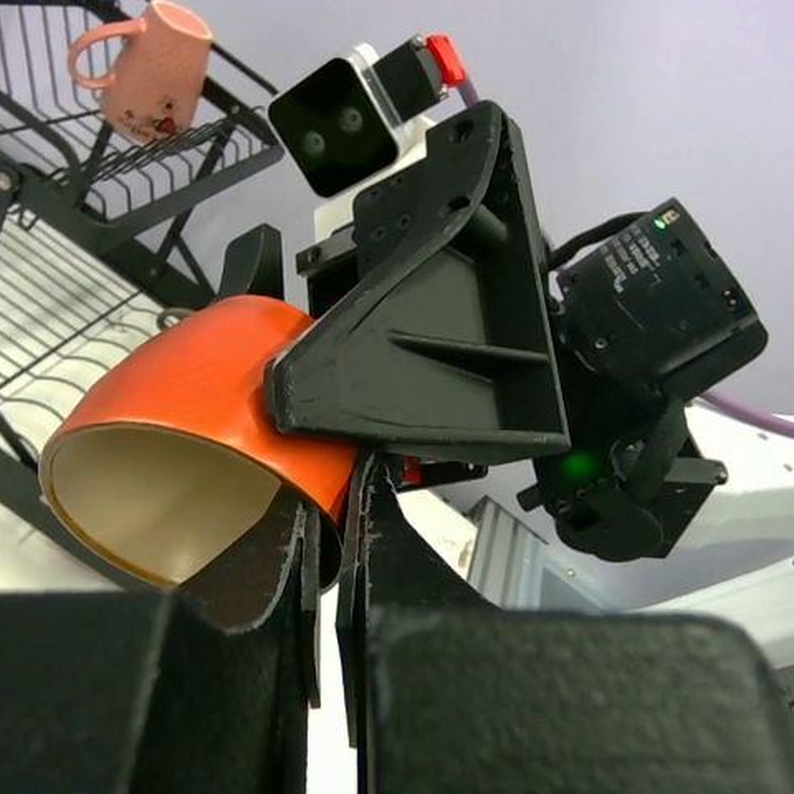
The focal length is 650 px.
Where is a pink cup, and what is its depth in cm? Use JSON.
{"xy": [151, 90], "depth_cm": 47.0}
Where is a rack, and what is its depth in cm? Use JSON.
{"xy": [10, 252], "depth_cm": 60.4}
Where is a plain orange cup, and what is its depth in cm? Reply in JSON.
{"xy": [169, 462], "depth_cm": 15.9}
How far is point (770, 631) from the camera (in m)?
0.393
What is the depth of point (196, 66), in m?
0.475
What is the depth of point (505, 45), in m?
0.556
